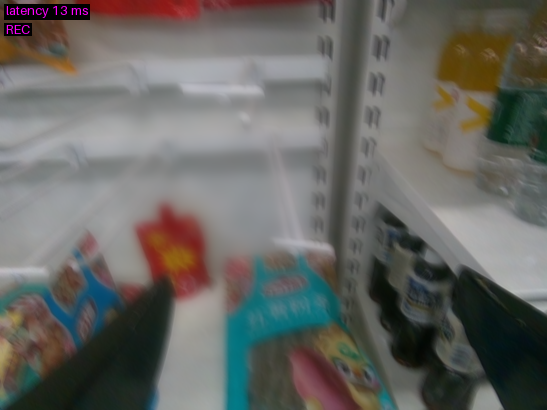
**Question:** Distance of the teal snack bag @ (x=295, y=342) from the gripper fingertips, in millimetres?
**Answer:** 386

